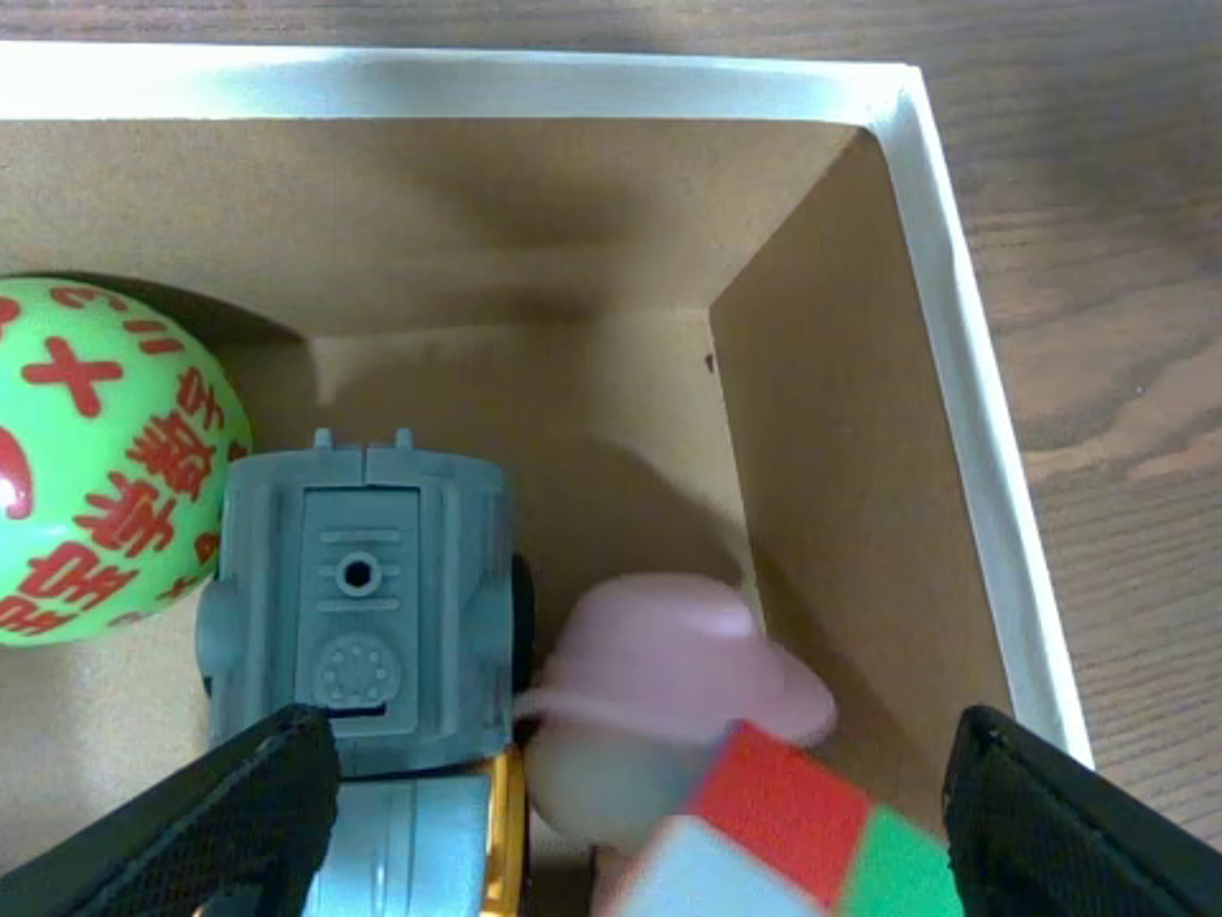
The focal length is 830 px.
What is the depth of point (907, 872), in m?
0.123
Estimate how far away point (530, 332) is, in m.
0.214
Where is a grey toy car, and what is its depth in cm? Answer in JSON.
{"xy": [357, 625], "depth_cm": 12.5}
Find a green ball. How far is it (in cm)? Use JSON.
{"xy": [24, 459], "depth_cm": 12.2}
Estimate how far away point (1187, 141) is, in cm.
28.7
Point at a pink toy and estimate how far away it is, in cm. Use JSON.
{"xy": [660, 676], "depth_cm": 15.2}
